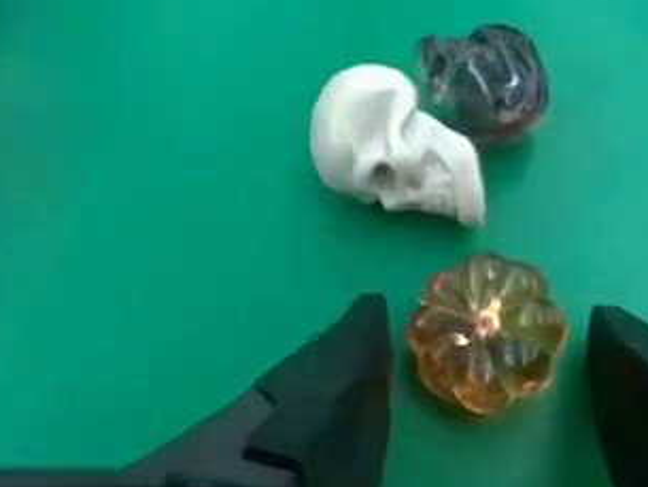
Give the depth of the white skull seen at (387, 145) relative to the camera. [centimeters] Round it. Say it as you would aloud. eleven centimetres
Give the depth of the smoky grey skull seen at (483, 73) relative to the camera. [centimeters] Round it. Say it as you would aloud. eleven centimetres
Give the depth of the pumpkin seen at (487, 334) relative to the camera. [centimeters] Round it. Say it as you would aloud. ten centimetres
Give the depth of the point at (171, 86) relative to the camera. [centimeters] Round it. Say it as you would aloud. fourteen centimetres
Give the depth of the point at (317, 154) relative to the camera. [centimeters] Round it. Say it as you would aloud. twelve centimetres
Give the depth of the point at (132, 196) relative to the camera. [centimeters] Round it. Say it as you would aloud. thirteen centimetres
